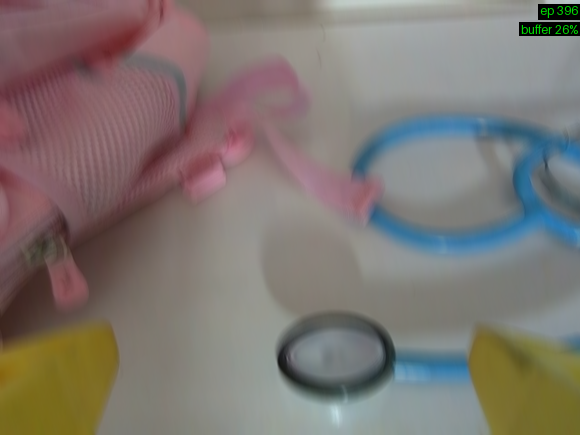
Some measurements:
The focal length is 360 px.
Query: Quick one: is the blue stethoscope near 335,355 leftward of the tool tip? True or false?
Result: False
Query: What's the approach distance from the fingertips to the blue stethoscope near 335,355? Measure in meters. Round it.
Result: 0.03m
